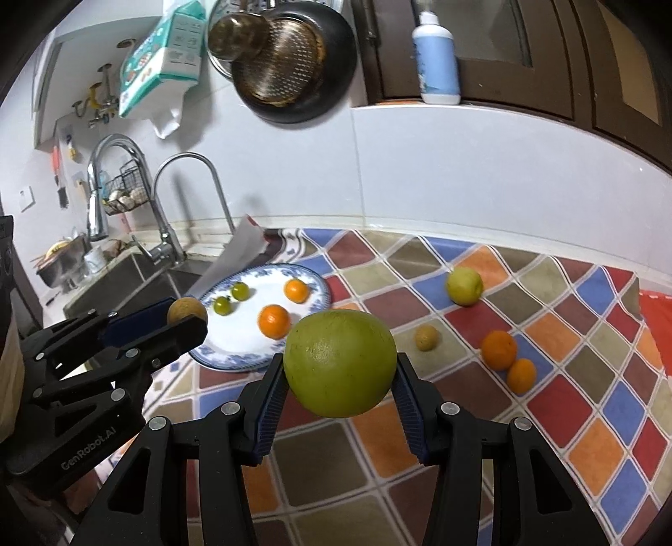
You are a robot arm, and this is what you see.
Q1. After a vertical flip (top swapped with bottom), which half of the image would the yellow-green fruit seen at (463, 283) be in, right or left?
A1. Right

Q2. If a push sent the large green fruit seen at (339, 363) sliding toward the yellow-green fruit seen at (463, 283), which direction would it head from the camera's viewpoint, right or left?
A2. Right

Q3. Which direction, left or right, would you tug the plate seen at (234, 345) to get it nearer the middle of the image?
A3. Right

